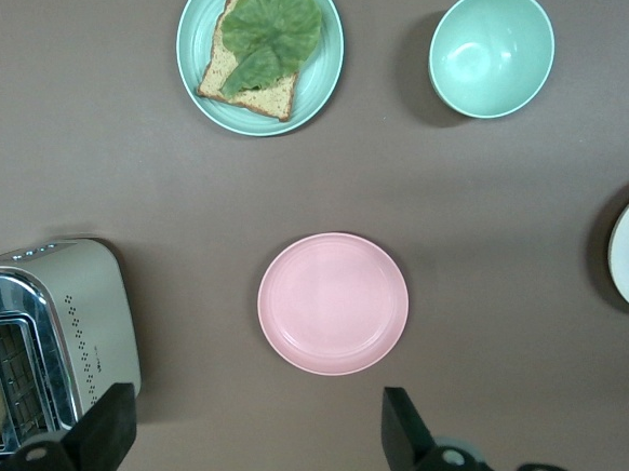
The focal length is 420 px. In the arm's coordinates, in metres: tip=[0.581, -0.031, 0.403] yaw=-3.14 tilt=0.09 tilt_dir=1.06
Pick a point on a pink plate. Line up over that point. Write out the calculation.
Pink plate: at (334, 303)
Spot straight below the gripper: (292, 247)
Offset right in the image ≈ 0.056 m
Offset up in the image ≈ -0.079 m
Image right, in the arm's axes = (cos(yaw), sin(yaw)) = (cos(-3.14), sin(-3.14)) = (-1.000, -0.002)
Image up, in the arm's axes = (-sin(yaw), cos(yaw)) = (0.002, -1.000)
Move = offset right × image right + offset up × image up = 0.056 × (-1.000, -0.002) + (-0.079) × (0.002, -1.000) = (-0.056, 0.079) m
Target = tip + move = (0.581, -0.031) + (-0.056, 0.079) = (0.525, 0.048) m
Length of the move = √((-0.056)² + 0.079²) = 0.097 m
Lined up to begin with (within 0.02 m)? 0.097 ≥ 0.02, so no
